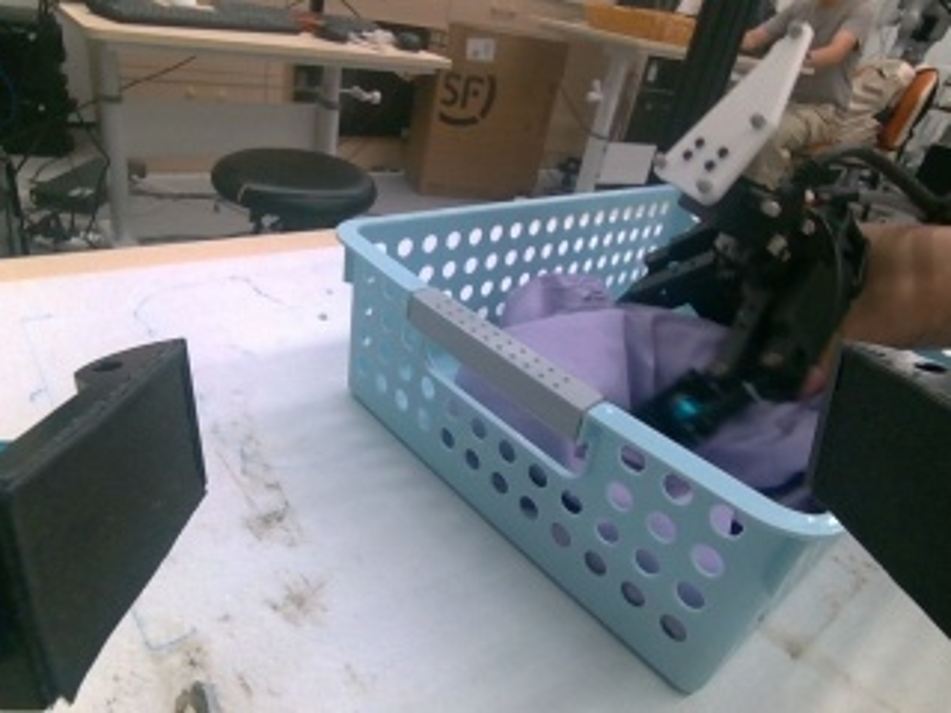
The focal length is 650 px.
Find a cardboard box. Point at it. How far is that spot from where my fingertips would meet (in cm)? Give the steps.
Where the fingertips would meet: pixel (501, 398), depth: about 11.4 cm
Cardboard box: pixel (491, 111), depth: about 260.9 cm
Ahead = object depth - fingertip depth = 260.9 - 11.4 = 249.5 cm
Right of the fingertips: about 17.4 cm
Down from the fingertips: about -99.8 cm
Total distance = sqrt(ahead^2 + right^2 + down^2) = sqrt(249.5^2 + 17.4^2 + (-99.8)^2) = 269.3 cm
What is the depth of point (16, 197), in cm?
138.7
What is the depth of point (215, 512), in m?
0.236
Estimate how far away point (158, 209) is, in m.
2.113
